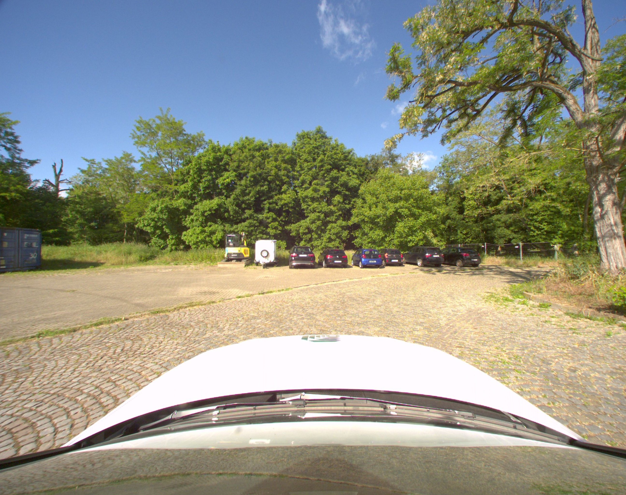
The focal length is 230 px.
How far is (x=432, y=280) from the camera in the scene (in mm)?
10979

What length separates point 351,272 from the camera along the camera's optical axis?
1475cm

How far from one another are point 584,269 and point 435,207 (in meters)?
19.7

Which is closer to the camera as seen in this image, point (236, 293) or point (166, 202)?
point (236, 293)

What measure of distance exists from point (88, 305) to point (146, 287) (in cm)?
273

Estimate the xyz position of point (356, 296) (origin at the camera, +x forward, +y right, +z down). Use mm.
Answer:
(7244, 1211, 1535)

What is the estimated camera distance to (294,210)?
35095 millimetres

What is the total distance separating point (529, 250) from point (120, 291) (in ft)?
180

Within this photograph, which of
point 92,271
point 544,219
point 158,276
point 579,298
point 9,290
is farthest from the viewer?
point 544,219

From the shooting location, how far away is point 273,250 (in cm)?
1760

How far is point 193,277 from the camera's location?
12562 mm

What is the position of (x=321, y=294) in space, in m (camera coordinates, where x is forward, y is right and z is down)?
(7.54, 0.13, 1.54)

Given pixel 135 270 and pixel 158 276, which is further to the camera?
pixel 135 270

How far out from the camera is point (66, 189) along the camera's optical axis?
1662 inches

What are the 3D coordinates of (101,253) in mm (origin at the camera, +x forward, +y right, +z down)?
(19144, -17684, 595)

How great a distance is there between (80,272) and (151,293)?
1032 cm

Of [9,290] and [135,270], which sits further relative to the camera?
[135,270]

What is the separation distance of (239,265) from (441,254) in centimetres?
1568

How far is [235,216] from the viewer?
30.4 meters

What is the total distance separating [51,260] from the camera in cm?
1649

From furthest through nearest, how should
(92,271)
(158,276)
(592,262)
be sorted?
(92,271), (158,276), (592,262)

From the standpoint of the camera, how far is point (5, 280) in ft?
34.3

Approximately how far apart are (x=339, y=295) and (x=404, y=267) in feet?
42.0
